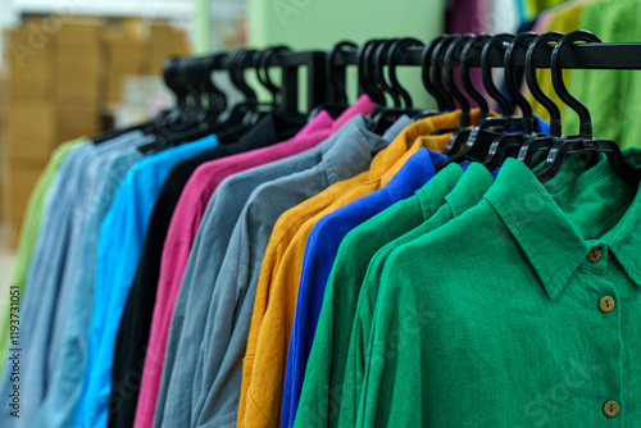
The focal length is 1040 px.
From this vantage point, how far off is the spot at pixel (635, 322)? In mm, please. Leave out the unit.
912
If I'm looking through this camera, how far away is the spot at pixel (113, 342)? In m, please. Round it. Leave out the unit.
1.25
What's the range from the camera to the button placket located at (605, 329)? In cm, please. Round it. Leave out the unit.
89
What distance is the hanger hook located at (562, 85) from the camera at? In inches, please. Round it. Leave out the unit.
37
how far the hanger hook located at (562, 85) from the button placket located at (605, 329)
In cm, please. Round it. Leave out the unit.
22
